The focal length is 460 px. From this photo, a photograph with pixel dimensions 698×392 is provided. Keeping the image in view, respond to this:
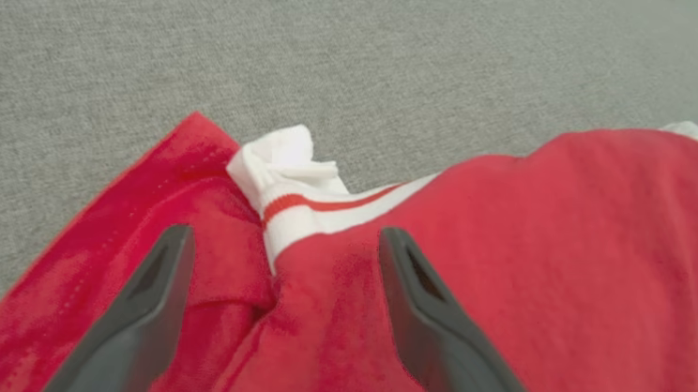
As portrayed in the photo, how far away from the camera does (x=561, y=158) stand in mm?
150

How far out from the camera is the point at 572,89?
28.5cm

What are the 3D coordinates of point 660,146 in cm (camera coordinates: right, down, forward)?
(9.6, -1.5, 15.9)

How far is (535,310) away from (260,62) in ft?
0.44

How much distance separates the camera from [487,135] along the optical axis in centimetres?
22.2

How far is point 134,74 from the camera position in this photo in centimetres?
15.6

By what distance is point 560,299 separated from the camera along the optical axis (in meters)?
0.12

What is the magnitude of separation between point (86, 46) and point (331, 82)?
0.317ft

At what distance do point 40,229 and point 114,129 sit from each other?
4.1 centimetres

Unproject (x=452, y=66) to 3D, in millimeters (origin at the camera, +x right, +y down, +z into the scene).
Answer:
(50, -64, 241)

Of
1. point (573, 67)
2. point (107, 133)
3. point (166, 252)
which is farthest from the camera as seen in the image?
point (573, 67)

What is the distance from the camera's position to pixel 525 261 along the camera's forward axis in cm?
12.5

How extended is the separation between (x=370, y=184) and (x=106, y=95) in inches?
3.86

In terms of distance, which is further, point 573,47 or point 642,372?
point 573,47

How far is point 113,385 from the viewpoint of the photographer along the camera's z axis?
0.208ft

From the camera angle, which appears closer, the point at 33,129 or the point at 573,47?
the point at 33,129

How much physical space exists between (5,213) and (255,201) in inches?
2.78

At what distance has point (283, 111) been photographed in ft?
0.58

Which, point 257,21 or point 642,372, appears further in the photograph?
point 257,21

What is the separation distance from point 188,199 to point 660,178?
0.14 meters

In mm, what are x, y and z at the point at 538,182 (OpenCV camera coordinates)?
(53, -4, 141)

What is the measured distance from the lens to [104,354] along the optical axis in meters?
0.07

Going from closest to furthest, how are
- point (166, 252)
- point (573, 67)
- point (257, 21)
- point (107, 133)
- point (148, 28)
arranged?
point (166, 252)
point (107, 133)
point (148, 28)
point (257, 21)
point (573, 67)
